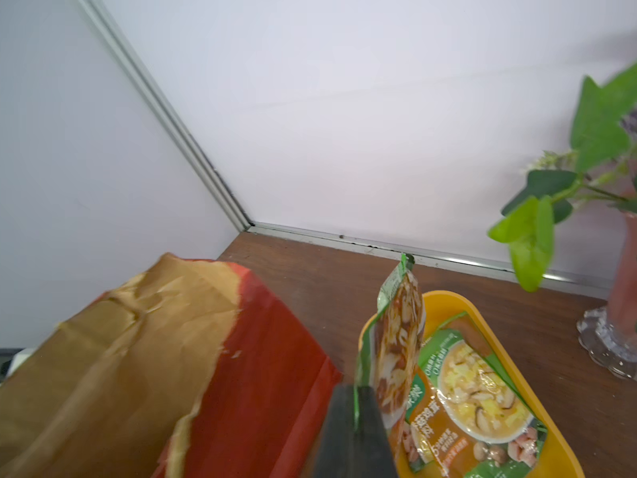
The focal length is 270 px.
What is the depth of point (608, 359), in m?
0.321
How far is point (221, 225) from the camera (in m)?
0.759
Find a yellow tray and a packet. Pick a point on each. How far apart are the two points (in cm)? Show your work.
Yellow tray: at (445, 304), depth ~ 35.3 cm
Packet: at (471, 430), depth ~ 26.8 cm
Difference in the image plane ~ 9.9 cm
Depth difference = 35.3 - 26.8 = 8.5 cm
Total distance = sqrt(difference in the image plane**2 + depth difference**2) = sqrt(9.9**2 + 8.5**2) = 13.0 cm
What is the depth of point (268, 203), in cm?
65.4
